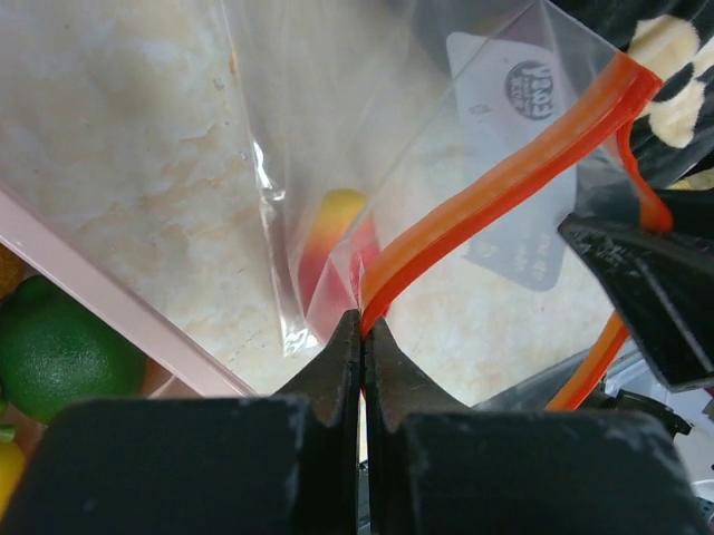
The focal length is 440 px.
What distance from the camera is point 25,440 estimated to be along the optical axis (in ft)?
0.820

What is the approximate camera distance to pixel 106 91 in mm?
252

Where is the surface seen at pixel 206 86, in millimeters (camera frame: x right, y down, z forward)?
(-101, -117, 279)

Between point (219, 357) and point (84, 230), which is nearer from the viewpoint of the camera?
point (84, 230)

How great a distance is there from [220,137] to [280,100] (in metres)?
0.051

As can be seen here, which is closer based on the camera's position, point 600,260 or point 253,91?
point 600,260

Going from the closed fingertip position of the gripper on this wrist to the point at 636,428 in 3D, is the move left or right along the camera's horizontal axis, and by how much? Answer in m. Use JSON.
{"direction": "right", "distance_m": 0.020}

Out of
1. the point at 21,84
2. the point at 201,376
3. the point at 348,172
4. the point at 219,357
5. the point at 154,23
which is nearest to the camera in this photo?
the point at 201,376

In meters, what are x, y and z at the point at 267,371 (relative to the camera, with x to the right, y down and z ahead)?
(-0.075, 0.082, 0.344)

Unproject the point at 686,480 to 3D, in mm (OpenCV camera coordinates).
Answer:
(24, 15, 31)

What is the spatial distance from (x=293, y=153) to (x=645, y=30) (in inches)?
9.61

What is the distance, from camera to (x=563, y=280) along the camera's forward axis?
20.85 inches

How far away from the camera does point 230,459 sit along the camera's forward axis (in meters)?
0.032

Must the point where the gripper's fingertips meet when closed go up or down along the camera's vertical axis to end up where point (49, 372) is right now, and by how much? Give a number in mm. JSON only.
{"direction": "down", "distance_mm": 32}

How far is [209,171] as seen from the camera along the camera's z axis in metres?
0.291

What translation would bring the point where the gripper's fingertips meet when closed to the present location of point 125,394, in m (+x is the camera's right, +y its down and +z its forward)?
(-0.133, 0.051, 0.092)

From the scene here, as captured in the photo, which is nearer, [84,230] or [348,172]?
[84,230]

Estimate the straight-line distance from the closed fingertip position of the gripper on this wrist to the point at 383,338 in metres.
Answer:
0.032

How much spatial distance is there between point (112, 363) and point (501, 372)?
408 mm

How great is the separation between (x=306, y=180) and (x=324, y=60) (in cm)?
8.7

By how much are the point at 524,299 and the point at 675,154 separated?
201mm

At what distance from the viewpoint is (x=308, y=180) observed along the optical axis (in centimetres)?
32.9

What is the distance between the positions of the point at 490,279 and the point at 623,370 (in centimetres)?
32.1

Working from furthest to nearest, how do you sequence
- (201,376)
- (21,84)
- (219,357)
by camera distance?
(219,357) → (21,84) → (201,376)

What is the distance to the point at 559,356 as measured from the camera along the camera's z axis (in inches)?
22.07

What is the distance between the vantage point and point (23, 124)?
0.235 m

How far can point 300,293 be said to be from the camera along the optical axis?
344mm
